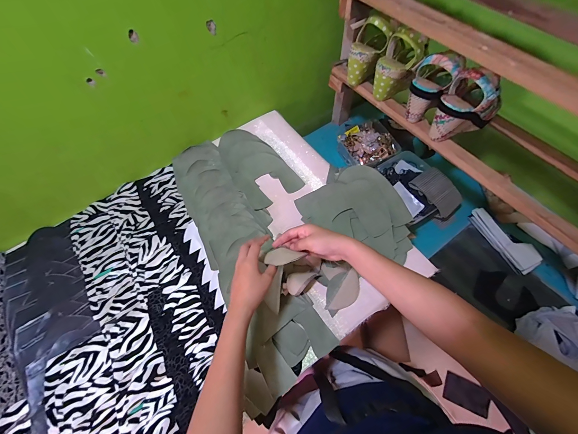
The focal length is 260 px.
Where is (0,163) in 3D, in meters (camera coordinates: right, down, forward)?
(-0.565, -0.105, 0.510)

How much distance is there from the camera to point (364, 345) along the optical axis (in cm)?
118.4

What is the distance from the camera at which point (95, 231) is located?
628 mm

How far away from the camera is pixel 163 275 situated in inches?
22.39

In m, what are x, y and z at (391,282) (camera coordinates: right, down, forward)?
(0.152, 0.097, 0.387)

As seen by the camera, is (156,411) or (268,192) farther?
(268,192)

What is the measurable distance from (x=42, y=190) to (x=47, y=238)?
0.387ft

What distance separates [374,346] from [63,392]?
43.32 inches

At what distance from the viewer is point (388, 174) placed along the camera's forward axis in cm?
80.1

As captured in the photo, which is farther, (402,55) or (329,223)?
(402,55)

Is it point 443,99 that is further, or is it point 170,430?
point 443,99

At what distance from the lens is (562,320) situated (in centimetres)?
58.8

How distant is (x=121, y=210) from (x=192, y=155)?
0.745ft

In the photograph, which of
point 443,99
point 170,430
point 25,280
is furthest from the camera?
point 25,280

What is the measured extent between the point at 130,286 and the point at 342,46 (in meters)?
0.827

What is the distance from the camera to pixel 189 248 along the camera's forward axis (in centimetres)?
59.5

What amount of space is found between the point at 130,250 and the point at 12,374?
0.295 m

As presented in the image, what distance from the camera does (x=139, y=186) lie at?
679mm

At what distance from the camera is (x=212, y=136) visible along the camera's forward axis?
736mm

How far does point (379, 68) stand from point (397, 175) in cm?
31.5

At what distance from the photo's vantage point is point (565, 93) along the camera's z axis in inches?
14.56

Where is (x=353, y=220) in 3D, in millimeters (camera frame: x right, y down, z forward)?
(143, 9, 579)

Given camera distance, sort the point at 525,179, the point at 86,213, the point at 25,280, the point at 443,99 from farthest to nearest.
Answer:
the point at 525,179, the point at 86,213, the point at 25,280, the point at 443,99
